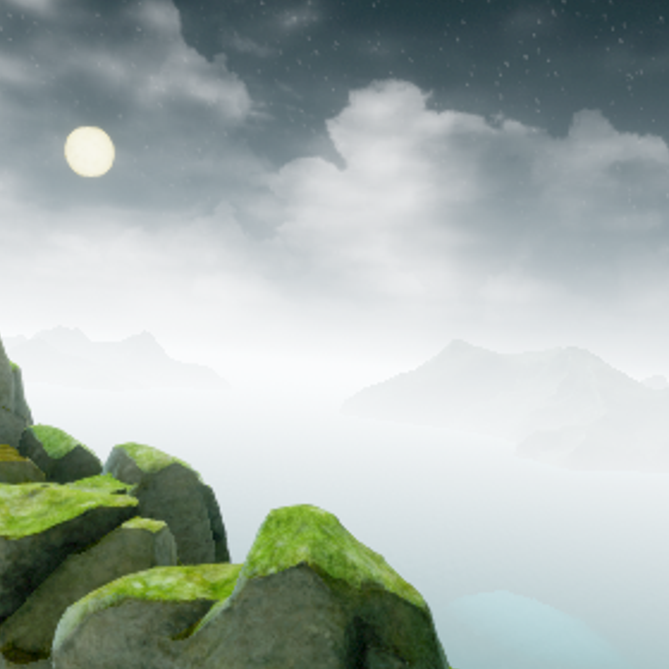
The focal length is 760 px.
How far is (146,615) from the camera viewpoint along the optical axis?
9.20m

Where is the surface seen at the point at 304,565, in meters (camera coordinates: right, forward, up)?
(-0.39, 8.85, -2.78)

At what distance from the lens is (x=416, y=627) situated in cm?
960

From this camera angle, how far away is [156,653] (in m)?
9.09

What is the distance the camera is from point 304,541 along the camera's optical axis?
9.26 meters

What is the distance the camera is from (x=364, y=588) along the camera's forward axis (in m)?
9.15

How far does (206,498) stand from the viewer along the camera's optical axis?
17.9 meters

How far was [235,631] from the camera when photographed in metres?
8.76

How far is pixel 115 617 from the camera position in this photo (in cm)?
922

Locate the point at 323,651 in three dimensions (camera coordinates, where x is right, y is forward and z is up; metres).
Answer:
(-0.16, 8.58, -3.74)

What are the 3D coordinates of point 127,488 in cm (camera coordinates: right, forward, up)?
(-465, 1630, -347)

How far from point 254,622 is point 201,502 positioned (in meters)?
8.63

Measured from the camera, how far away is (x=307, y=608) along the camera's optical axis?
8726 mm
